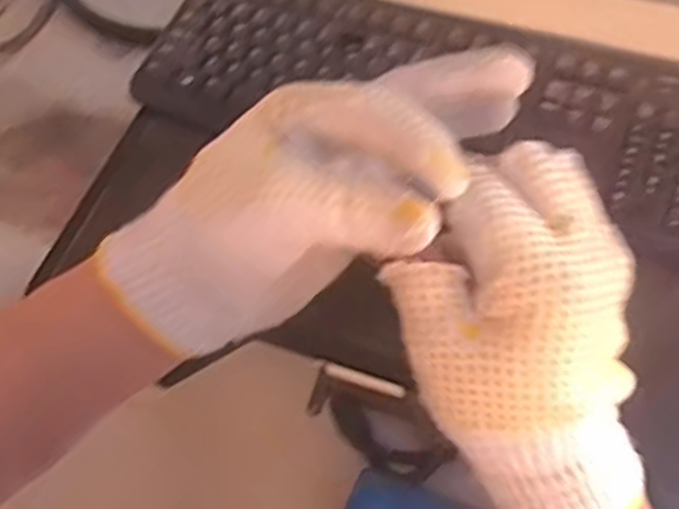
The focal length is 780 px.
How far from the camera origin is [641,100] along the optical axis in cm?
54.1

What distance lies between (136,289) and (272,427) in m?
1.22

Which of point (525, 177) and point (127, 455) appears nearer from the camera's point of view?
point (525, 177)

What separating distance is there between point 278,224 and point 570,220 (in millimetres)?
109

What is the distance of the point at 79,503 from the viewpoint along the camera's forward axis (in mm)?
1331

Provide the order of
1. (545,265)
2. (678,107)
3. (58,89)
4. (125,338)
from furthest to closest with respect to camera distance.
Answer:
(58,89) → (678,107) → (125,338) → (545,265)

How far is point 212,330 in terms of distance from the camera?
0.34m

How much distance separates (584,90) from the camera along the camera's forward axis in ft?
1.79

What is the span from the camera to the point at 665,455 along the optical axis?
1.475ft

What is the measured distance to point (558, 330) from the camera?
272mm

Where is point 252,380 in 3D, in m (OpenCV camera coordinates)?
(-0.168, 0.244, 1.513)

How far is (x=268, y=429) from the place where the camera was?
1486 mm

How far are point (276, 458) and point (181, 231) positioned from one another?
1234 millimetres

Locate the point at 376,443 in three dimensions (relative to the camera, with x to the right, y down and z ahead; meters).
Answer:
(0.073, 0.370, 1.528)

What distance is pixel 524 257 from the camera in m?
0.27

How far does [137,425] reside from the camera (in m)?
1.41

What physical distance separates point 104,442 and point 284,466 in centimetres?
32.7

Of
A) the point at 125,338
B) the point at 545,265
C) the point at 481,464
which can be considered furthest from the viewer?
the point at 125,338

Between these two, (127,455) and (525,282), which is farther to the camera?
(127,455)

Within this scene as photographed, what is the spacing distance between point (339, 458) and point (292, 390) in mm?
159

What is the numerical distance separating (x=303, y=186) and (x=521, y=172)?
3.29 inches

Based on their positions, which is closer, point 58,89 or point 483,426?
point 483,426

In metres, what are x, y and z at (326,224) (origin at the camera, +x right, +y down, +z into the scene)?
(-0.005, -0.011, 0.279)
